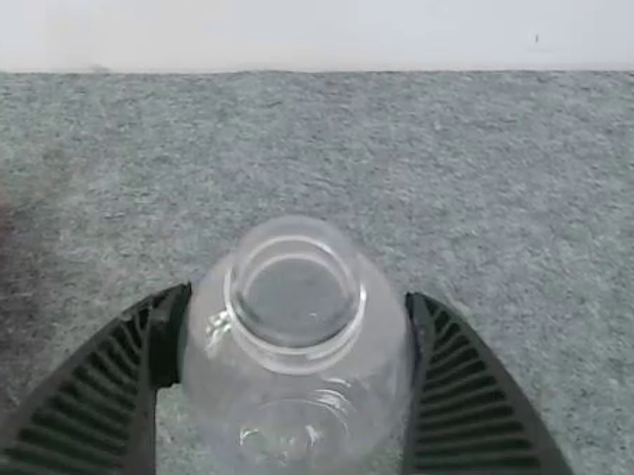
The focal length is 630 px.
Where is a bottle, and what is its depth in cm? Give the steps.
Location: (299, 352)
Edge pixels: (213, 448), (383, 278)
Size in the image = sqrt((383 - 213)^2 + (448 - 278)^2) = 240 px
True size ≈ 4.6 cm
Distance = focal length * true size / size in the image = 630 * 4.6 / 240 = 12.1 cm
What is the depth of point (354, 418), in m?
0.115
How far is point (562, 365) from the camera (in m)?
0.340
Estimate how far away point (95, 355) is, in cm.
10.4
